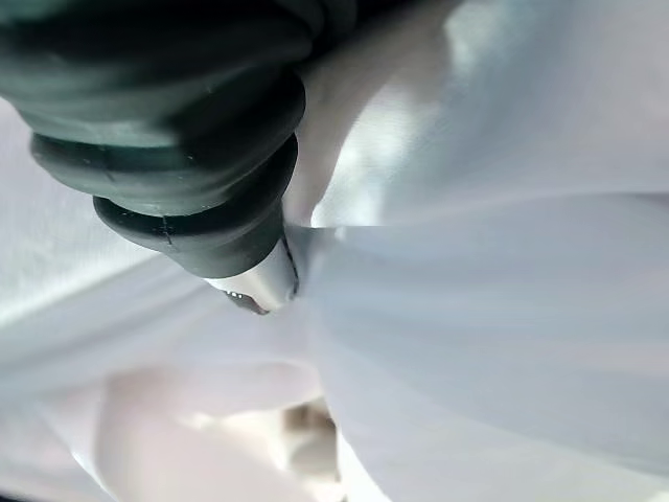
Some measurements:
(1) The spot at pixel (x=168, y=159) and the spot at pixel (x=567, y=482): which one is nearer to the camera? Reply in plain English.
Solution: The spot at pixel (x=168, y=159) is nearer.
(2) Give an estimate of the distance between the spot at pixel (x=118, y=18) and the spot at pixel (x=133, y=47). I need it in mm. Reply in plain English.
Solution: It's about 4 mm.
(3) how far away is the spot at pixel (x=308, y=28) from the camera in this shot
I need it in mm. Reply in plain English.
Solution: About 69 mm.
(4) what is distance of the spot at pixel (x=222, y=145) to the camera
I need it in mm. Reply in plain English.
Solution: Close to 66 mm.
(5) What is the distance between the spot at pixel (x=308, y=28) and the spot at pixel (x=222, y=145), measured point to point in mm? Reply in plain English.
Solution: 31 mm
(6) Estimate the camera's range to the spot at pixel (x=133, y=47). I need it in mm. Reply in plain English.
Solution: Its depth is about 48 mm.
(7) Measure how far the spot at pixel (x=197, y=132) and the spot at pixel (x=567, y=482) are from each other. I need it in mm. Reply in plain English.
Solution: Roughly 241 mm in a straight line.
(8) Find out if the spot at pixel (x=197, y=132) is farther than 33 mm from the camera
Write 1 for yes and 0 for no.
Solution: 1
